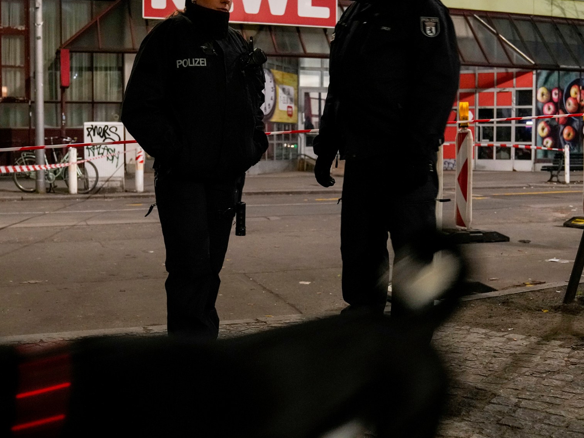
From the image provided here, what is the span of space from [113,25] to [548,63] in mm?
13970

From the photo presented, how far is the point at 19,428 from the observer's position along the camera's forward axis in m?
1.55

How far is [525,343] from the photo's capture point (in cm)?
448

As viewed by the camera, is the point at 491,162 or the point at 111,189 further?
the point at 491,162

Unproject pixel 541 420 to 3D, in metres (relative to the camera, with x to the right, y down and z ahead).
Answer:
(0.99, 0.80, 3.31)

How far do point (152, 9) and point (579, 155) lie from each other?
12.4 meters

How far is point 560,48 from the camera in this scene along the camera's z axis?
27.9 metres

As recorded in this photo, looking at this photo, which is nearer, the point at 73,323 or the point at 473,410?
the point at 473,410

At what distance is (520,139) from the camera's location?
1105 inches

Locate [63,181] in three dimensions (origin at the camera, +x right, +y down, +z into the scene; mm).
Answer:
(-4800, -792, 17125)

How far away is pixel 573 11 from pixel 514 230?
856 inches

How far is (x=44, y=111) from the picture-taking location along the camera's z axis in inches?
873

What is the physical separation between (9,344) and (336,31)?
232 cm

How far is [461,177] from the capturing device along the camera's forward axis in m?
8.79

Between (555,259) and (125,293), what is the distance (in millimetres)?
4307

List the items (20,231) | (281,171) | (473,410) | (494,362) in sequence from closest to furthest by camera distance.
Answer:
(473,410)
(494,362)
(20,231)
(281,171)

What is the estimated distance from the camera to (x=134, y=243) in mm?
8826

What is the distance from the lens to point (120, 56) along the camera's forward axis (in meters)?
22.2

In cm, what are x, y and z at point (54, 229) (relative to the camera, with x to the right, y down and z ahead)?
(-293, 13, 1005)

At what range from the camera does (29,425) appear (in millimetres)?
1556

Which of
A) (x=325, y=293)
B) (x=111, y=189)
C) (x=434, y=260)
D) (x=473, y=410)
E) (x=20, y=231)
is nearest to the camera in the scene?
(x=434, y=260)

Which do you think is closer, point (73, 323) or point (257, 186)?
point (73, 323)

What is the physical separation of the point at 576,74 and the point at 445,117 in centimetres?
2666
